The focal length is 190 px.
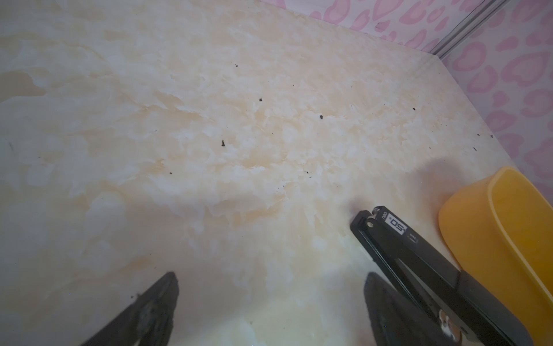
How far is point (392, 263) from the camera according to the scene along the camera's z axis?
0.206 meters

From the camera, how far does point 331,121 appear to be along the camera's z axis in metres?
0.279

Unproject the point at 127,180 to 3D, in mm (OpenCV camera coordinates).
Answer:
(-116, 6, 157)

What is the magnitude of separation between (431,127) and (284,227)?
38.6 cm

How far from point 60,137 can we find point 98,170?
0.129 feet

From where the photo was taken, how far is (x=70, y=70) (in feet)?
0.580

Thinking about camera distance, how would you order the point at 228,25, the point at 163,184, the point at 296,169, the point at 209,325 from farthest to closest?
the point at 228,25 > the point at 296,169 > the point at 163,184 > the point at 209,325

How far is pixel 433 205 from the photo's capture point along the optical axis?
284mm

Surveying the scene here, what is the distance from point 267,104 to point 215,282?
0.192 metres

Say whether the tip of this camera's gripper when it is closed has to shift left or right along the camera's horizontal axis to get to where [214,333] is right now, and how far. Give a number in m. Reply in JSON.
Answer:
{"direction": "left", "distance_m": 0.038}

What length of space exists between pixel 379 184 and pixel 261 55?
0.239 metres

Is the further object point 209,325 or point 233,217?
point 233,217

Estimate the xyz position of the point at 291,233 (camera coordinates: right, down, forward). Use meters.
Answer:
(0.022, 0.056, 0.189)

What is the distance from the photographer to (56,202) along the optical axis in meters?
0.136

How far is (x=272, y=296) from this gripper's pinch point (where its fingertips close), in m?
0.081

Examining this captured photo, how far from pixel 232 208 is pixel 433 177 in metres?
0.330

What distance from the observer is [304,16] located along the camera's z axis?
0.382m

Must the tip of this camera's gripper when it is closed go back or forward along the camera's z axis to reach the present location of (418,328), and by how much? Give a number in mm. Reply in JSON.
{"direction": "back", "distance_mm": 33}

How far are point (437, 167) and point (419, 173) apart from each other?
0.185 feet

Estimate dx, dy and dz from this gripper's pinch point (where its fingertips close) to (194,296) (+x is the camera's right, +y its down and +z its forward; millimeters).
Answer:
(-54, 35, 48)

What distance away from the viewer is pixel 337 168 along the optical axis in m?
0.245

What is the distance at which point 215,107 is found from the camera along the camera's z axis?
0.711 ft

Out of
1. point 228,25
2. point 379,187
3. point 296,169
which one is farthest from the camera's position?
point 228,25

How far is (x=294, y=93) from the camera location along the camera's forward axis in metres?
0.275

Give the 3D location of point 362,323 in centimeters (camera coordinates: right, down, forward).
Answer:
(8.6, 13.1, 17.9)

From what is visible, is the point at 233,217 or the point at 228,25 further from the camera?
the point at 228,25
